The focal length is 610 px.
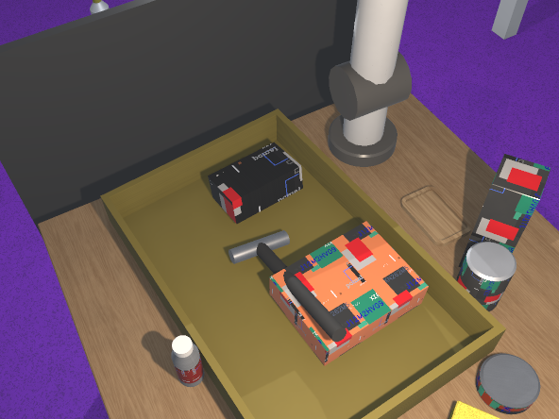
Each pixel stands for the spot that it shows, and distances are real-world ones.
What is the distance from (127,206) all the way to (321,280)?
41.0 cm

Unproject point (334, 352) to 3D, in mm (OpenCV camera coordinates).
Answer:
(86, 223, 951)

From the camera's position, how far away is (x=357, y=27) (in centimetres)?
103.9

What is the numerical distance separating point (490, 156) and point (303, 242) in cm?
149.5

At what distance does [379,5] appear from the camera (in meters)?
0.98

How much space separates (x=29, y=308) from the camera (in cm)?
198.4

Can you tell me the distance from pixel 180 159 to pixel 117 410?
18.73 inches

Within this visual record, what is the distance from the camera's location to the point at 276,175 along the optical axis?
1.13m

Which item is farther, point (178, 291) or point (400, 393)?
point (178, 291)

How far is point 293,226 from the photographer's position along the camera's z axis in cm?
114.5

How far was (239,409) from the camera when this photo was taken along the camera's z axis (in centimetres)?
85.5

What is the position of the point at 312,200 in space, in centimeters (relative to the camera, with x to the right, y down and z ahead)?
(6.3, -1.7, 118.4)

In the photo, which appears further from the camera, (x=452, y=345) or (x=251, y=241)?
(x=251, y=241)

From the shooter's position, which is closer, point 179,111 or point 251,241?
point 251,241

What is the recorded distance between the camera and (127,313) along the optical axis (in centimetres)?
103.5

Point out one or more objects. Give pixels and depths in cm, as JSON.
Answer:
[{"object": "bottle", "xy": [187, 361], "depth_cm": 88.9}, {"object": "box", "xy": [509, 203], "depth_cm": 92.8}, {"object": "can", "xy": [487, 273], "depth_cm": 95.3}]

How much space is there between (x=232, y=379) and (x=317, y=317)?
0.18 meters

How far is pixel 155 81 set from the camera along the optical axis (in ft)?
3.72
